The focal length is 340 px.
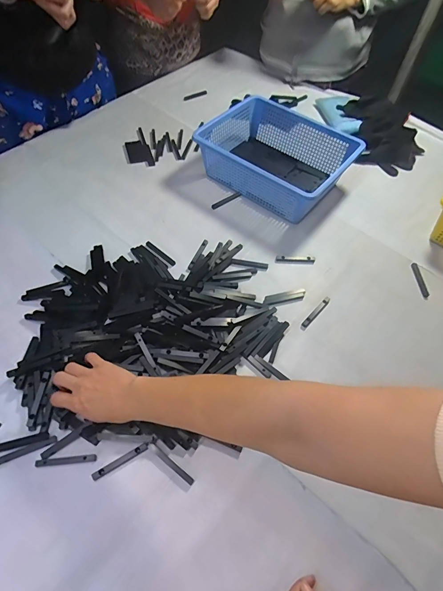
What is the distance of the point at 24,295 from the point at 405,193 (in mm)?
901

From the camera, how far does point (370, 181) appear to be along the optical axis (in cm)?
87.1

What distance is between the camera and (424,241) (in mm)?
710

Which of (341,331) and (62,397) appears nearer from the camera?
(62,397)

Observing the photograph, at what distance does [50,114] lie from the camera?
0.807 meters

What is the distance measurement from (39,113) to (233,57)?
2.128ft

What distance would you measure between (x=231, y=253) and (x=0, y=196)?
0.506 meters

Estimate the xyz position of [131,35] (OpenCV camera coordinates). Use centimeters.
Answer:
(-24.2, -70.0, 91.9)

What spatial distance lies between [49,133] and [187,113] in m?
0.358

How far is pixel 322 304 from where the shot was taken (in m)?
0.612

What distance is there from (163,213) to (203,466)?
493 millimetres

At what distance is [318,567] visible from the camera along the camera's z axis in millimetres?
407

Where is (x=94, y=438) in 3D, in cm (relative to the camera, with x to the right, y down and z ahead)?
(-17.5, 19.7, 47.0)

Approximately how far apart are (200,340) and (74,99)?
67.3 cm

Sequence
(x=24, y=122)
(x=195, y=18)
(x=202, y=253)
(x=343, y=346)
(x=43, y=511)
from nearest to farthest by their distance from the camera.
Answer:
1. (x=43, y=511)
2. (x=343, y=346)
3. (x=202, y=253)
4. (x=24, y=122)
5. (x=195, y=18)

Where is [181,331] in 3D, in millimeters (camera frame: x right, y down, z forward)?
(-64, 57, 545)

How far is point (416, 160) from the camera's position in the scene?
852mm

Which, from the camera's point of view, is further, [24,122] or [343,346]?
[24,122]

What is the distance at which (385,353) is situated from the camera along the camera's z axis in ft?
1.869

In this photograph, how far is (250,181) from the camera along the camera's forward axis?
27.99 inches

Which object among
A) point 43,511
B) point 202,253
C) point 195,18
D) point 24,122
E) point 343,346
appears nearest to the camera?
point 43,511

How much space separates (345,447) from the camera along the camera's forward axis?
0.786ft
